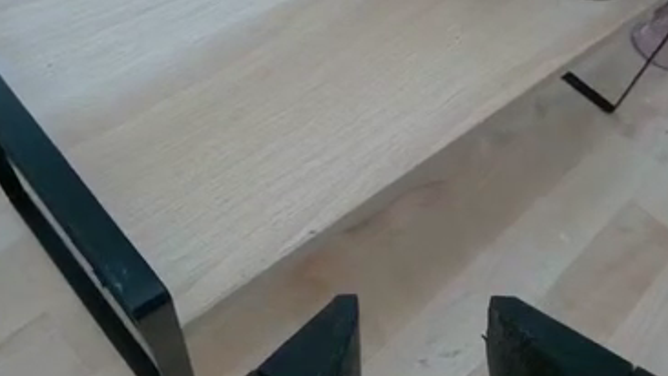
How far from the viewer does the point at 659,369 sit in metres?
0.352

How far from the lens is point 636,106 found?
0.485m

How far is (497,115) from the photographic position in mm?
265

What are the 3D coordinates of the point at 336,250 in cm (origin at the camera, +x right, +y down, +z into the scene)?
(0.2, 4.1, 37.9)

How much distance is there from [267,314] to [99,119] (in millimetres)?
163

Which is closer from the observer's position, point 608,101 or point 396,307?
point 396,307

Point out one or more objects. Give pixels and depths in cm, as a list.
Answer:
- shelf (271, 79): 25.6 cm

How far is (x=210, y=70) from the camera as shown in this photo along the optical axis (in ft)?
0.835

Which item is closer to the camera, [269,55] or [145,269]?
[145,269]

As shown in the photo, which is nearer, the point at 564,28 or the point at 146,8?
the point at 146,8

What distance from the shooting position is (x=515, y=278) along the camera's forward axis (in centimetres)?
38.0

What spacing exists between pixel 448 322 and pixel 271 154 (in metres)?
0.183

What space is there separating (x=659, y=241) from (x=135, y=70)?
36.3 centimetres

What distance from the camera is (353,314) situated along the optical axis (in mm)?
97

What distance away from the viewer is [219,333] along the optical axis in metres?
0.340

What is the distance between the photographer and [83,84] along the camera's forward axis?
24.2 cm

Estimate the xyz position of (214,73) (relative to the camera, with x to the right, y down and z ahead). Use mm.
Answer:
(-50, -48, 254)

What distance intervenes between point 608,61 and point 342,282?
327 mm
